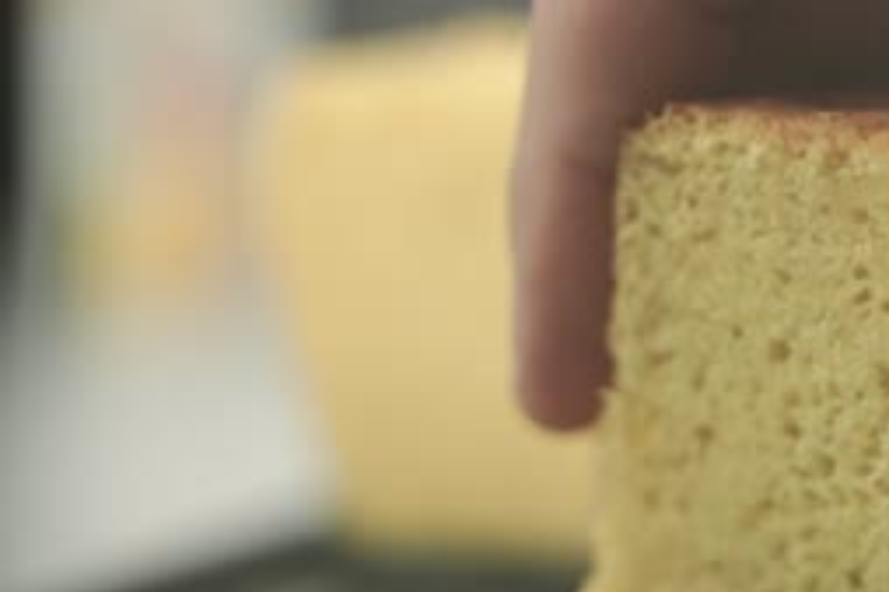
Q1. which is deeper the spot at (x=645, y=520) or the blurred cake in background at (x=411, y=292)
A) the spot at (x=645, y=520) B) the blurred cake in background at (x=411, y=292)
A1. B

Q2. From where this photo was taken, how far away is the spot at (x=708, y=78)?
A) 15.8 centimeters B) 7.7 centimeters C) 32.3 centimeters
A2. C

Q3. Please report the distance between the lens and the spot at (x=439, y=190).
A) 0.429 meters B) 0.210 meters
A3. A

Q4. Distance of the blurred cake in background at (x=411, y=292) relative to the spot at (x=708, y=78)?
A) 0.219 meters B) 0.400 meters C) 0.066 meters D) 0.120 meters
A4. D

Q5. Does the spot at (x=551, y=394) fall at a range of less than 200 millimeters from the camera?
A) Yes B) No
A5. B

